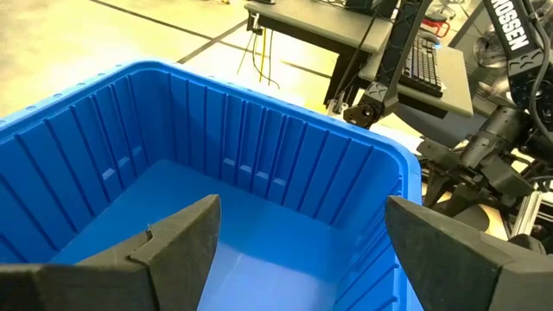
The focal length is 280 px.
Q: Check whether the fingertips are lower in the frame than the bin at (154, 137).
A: Yes.
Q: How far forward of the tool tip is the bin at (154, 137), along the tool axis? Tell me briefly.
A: Roughly 377 mm.
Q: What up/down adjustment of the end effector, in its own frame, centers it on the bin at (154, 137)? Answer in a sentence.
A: Move the gripper 79 mm down.
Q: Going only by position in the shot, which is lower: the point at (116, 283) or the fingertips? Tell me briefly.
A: In the shot, the point at (116, 283) appears lower than the fingertips.
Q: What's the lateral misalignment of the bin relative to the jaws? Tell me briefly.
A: 231 mm to the left, approximately.
